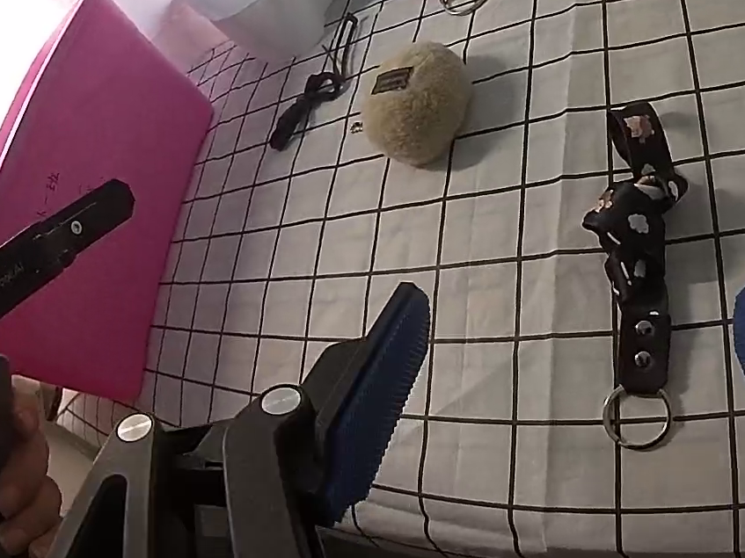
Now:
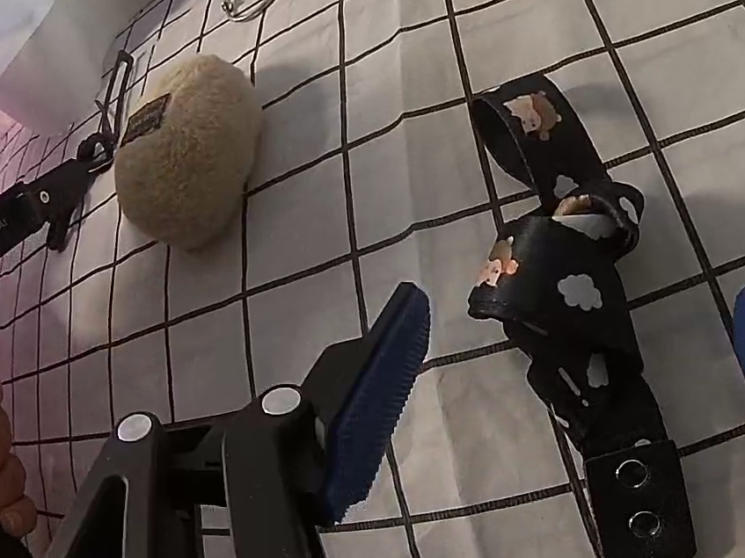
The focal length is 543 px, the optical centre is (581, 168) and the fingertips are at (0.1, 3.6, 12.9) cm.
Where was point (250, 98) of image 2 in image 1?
[464, 76]
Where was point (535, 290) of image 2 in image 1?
[616, 217]
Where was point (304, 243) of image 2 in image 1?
[492, 174]
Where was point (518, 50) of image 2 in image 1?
[643, 81]
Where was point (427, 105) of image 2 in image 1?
[582, 106]
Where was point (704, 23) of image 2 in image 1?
out of view
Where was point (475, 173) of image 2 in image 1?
[603, 152]
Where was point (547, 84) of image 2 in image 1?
[650, 110]
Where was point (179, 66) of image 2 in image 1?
[414, 45]
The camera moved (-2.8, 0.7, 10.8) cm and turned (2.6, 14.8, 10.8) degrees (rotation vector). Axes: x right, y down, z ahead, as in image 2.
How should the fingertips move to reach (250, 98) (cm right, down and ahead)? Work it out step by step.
In image 1: (464, 76)
Lens distortion: too large to triangulate
Depth ≈ 17.2 cm
Right of the camera ≈ -12.2 cm
Down from the camera ≈ -2.6 cm
Offset = (right, down, depth) − fingertips = (-12.2, -2.6, 17.2) − (0.1, 3.6, 12.9) = (-12.3, -6.2, 4.3) cm
Between the fingers? no
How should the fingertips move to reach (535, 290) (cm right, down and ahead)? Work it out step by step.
In image 1: (616, 217)
Lens distortion: small
Corrected for the turn = (616, 217) rotated by (-2.6, -14.8, -10.8) degrees = (486, 249)
Disparity in x = 486 − 535 = -49 px
Pixels from centre = 486 − 581 = -95 px
Depth = (focal length × move right − pixels from centre × move ahead) / disparity = (543 × (-2.8) − (-95) × 10.8) / (-49) = (-1520.4 − (-1026)) / (-49) = -494.4 / (-49) = 10.1 cm
Right of the camera = (x − centre x) × depth / focal length = (535 − 581) × 10.1 / 543 = -0.9 cm
Down from the camera = (y − centre y) × depth / focal length = (290 − 168) × 10.1 / 543 = 2.3 cm
Offset = (right, down, depth) − fingertips = (-0.9, 2.3, 10.1) − (0.1, 3.6, 12.9) = (-1.0, -1.3, -2.8) cm
Between the fingers? no
